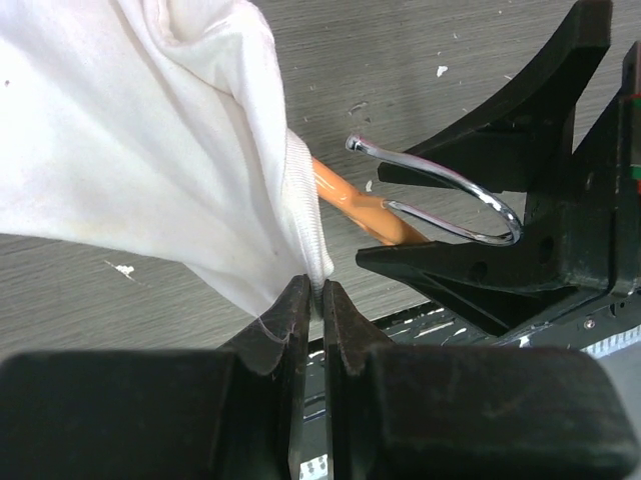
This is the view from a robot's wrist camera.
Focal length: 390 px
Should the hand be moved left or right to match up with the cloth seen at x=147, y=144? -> left
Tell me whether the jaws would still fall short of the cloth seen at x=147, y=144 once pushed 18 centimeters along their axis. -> no
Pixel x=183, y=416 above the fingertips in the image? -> no
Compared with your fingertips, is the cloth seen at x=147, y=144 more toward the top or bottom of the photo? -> top
